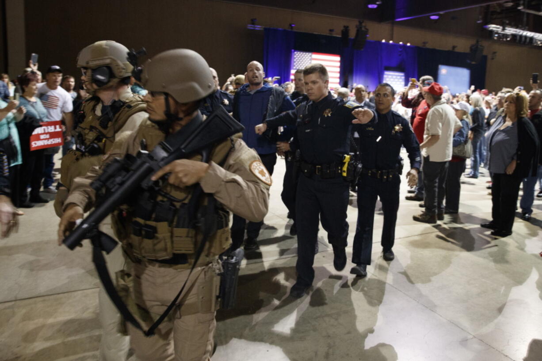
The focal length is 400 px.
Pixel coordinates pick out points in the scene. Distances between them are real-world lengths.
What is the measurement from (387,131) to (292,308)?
1853 millimetres

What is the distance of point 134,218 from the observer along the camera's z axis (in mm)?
1645

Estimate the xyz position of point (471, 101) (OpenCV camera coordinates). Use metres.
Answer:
(4.49, -1.76, 8.90)

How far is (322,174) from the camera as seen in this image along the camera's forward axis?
3.14 metres

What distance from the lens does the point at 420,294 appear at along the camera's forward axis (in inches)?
132

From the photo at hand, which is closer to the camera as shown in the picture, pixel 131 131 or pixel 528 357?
pixel 131 131

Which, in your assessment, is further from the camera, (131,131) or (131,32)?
(131,32)

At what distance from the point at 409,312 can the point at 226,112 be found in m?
2.30

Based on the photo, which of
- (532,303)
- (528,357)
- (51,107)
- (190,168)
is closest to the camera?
(190,168)

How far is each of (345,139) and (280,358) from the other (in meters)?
1.71

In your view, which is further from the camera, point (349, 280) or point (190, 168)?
point (349, 280)

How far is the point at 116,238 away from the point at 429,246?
11.4 ft

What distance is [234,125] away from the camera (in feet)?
5.25

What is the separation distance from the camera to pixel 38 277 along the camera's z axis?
3.41 metres

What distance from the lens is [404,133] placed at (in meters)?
3.77

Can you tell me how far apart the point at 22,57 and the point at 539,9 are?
18.8m

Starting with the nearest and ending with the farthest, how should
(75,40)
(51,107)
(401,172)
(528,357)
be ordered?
(528,357) → (401,172) → (51,107) → (75,40)

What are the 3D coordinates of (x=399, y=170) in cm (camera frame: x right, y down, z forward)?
(123, -10, 381)

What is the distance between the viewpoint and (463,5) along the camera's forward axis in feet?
38.2

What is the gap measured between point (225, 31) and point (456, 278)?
42.0 ft

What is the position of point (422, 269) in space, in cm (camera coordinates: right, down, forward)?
(147, 87, 386)

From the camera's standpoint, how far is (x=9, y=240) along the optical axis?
167 inches

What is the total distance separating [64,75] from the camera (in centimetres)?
1210
